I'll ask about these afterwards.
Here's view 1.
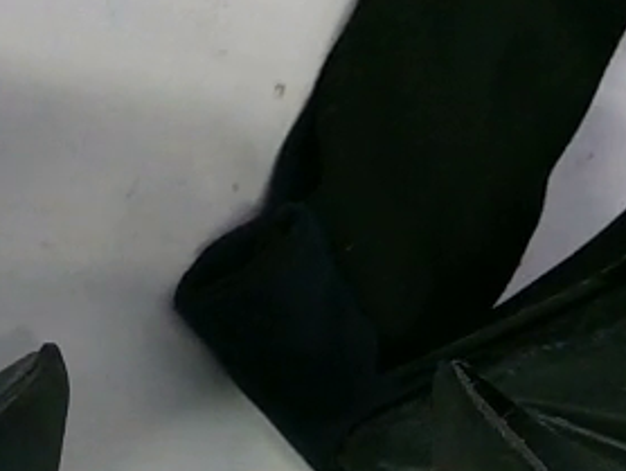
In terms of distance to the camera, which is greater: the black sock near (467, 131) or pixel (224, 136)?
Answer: black sock near (467, 131)
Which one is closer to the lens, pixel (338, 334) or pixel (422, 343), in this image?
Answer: pixel (338, 334)
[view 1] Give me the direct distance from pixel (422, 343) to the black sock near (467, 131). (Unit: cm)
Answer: 5.5
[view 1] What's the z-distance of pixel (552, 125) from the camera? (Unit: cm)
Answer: 25.1
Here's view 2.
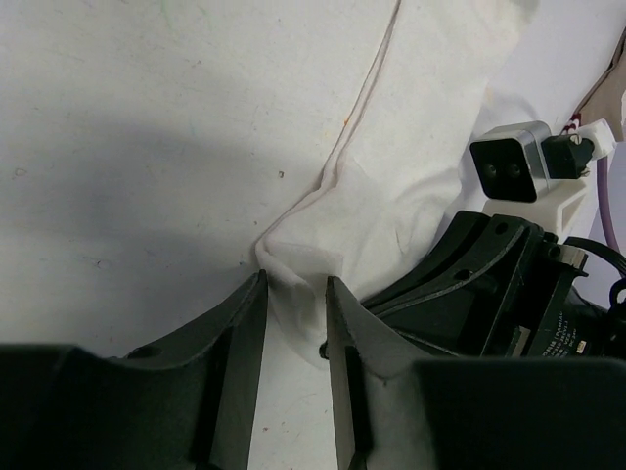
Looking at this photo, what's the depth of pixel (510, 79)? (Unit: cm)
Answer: 27.8
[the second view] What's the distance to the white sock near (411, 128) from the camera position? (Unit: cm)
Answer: 21.1
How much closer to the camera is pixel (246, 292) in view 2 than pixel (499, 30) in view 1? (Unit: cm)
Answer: 11.2
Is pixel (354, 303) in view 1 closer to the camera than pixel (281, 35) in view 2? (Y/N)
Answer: N
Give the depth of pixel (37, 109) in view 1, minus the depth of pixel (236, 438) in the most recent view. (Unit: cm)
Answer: 6.6
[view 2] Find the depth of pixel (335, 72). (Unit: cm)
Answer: 16.7
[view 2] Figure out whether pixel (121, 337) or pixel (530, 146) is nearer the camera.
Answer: pixel (121, 337)
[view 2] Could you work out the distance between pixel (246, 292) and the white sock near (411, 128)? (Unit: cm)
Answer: 14.2
